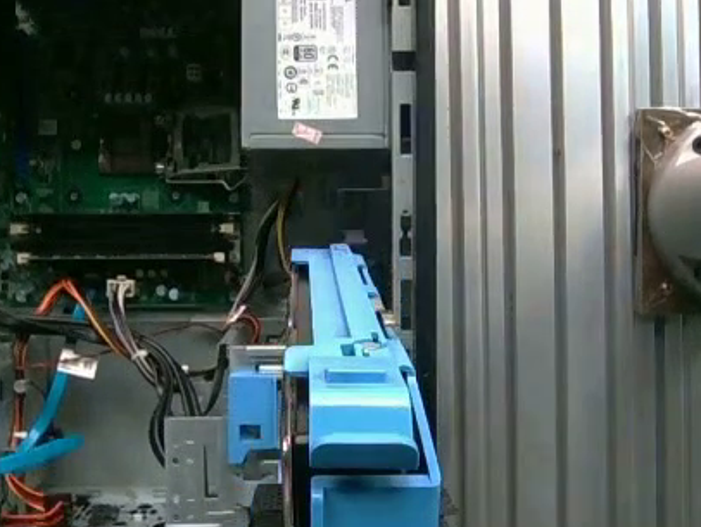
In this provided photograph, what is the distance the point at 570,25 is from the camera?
54.5cm

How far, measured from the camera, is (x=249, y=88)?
363 millimetres

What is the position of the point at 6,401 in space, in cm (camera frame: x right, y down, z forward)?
(-22.1, 8.9, 42.5)

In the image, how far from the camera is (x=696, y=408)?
557mm

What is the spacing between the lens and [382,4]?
1.211 ft

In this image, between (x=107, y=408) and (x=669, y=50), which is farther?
(x=669, y=50)

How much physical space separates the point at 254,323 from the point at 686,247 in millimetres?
317

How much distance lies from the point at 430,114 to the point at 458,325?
223mm

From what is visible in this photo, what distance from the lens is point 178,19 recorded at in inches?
19.49

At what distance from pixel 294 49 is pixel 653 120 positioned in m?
0.317

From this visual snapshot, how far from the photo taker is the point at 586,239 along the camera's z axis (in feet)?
1.796

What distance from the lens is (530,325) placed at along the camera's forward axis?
54.4cm

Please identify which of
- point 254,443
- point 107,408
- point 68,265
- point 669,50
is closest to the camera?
point 254,443

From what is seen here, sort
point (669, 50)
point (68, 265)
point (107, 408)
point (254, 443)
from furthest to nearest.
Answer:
point (669, 50) → point (107, 408) → point (68, 265) → point (254, 443)

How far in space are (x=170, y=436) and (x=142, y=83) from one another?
268mm

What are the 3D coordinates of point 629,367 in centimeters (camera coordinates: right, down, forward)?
(21.7, 8.1, 55.2)

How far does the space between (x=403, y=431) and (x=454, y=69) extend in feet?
1.546

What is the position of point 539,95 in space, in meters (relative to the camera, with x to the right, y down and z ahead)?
(0.147, -0.131, 0.543)

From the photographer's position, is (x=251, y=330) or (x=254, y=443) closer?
(x=254, y=443)

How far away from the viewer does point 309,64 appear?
1.202 feet

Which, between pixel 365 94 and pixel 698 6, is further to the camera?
pixel 698 6

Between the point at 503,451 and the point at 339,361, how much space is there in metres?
0.457

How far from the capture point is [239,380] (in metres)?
0.352
